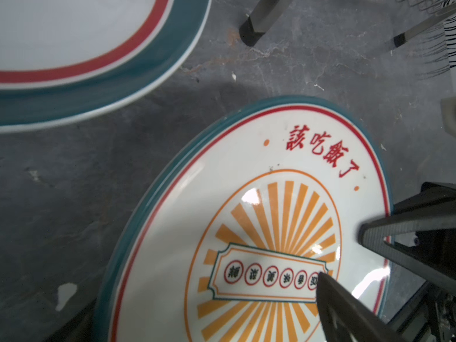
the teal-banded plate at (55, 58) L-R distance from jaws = 7.1 centimeters left
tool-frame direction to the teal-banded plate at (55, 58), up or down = up
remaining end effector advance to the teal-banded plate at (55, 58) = 3.3 centimeters
